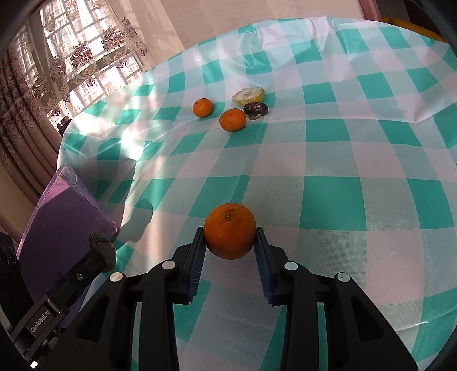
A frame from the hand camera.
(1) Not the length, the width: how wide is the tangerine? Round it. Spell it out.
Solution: Three centimetres
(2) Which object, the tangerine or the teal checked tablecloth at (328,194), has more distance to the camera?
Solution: The teal checked tablecloth
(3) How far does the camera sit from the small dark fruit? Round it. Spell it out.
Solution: Twenty-five centimetres
